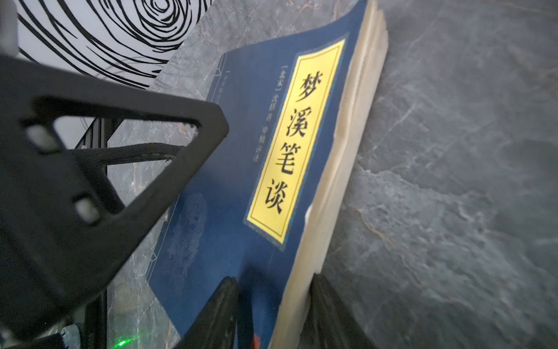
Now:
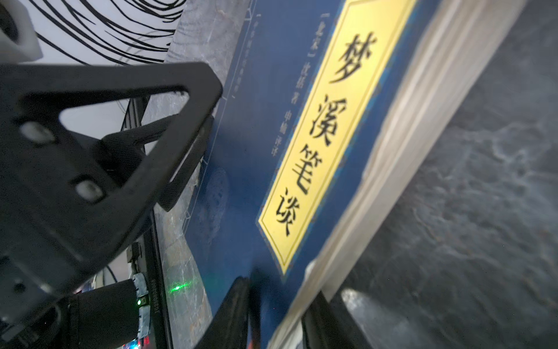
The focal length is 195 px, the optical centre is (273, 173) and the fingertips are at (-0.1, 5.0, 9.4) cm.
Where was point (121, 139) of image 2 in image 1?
[90, 158]
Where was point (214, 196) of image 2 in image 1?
[188, 222]
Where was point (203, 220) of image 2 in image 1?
[174, 253]
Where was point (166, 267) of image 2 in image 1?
[113, 316]
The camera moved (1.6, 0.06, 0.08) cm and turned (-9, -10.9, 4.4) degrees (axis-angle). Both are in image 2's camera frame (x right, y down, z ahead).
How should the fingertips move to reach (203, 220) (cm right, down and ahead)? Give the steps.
In image 1: (174, 253)
Lens distortion: small
Without the rotation = (174, 253) rotated by (9, 10.9, -4.4) degrees = (225, 220)
Shift in x = 225 − 203 = 22 px
Pixels from centre = 225 − 273 = -48 px
Depth = (focal length × move right − pixels from centre × move ahead) / shift = (195 × 1.6 − (-48) × 0.08) / 22 = (312 − (-3.84)) / 22 = 315.84 / 22 = 14.4 cm
Right of the camera ≈ -5.1 cm
Down from the camera ≈ 3.2 cm
From the fingertips = (right, down, depth) − fingertips = (-5.1, 3.2, 14.4) − (-0.1, 5.0, 9.4) = (-5.0, -1.8, 5.0) cm
Would closing now pinch that exact spot? no
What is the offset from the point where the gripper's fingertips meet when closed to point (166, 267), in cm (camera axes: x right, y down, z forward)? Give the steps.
In image 1: (113, 316)
Lens distortion: small, but non-square pixels can throw off triangulation
Depth ≈ 22.2 cm
Right of the camera ≈ -12.2 cm
Down from the camera ≈ 10.1 cm
From the fingertips = (right, down, depth) − fingertips = (-12.2, 10.1, 22.2) − (-0.1, 5.0, 9.4) = (-12.1, 5.1, 12.8) cm
Would closing now pinch that exact spot? no
